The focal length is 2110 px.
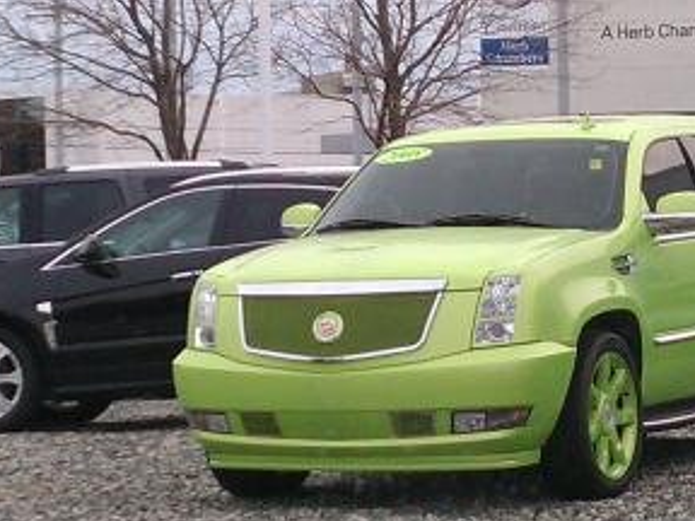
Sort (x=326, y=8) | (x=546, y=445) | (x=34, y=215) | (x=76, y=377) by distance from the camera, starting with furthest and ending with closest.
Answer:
(x=326, y=8)
(x=34, y=215)
(x=76, y=377)
(x=546, y=445)

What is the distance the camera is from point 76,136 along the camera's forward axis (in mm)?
32620

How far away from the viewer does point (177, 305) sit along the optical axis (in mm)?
12722

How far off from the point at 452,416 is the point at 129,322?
4.35 meters

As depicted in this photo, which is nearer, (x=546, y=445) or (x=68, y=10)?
(x=546, y=445)

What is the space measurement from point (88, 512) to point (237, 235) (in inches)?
151

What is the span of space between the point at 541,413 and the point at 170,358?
433cm

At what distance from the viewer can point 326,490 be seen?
10099mm

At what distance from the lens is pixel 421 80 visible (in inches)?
987

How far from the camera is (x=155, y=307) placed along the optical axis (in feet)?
41.7

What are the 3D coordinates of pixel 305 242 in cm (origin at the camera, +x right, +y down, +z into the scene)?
(-19, -8, 979)

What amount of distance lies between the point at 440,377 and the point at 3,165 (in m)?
50.1

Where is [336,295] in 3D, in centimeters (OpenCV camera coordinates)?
(-5, 15, 888)

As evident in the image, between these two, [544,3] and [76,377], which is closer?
[76,377]

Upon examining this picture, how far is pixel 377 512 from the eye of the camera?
30.1 ft

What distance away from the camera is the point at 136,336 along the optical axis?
12684 mm

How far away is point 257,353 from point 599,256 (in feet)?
5.14

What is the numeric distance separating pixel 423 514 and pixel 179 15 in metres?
18.1

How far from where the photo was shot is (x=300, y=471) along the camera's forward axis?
933 centimetres

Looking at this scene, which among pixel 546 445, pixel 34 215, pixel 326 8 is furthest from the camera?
pixel 326 8

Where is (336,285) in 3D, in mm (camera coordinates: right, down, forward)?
(-45, 106, 8884)

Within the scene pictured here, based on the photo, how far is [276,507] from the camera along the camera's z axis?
9.50 meters

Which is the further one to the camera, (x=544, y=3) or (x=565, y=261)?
(x=544, y=3)
